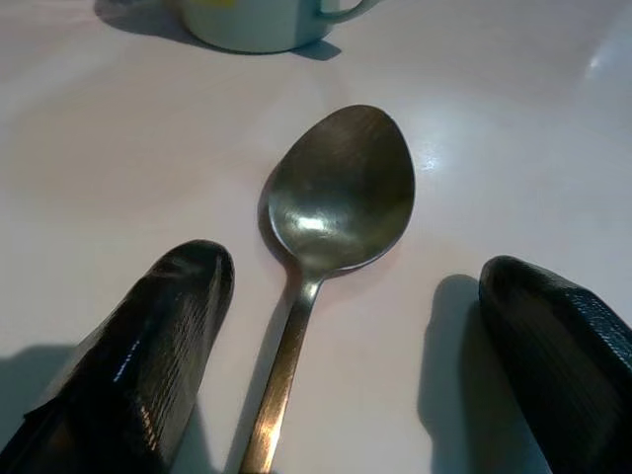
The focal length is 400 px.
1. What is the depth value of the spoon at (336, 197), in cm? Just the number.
12.2
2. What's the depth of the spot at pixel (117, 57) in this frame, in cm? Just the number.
19.0
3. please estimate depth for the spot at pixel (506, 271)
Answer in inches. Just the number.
3.5
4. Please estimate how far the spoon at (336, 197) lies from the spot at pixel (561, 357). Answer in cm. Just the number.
7.2
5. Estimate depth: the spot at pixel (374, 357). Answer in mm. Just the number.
101
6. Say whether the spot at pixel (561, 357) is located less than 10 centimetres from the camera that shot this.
Yes
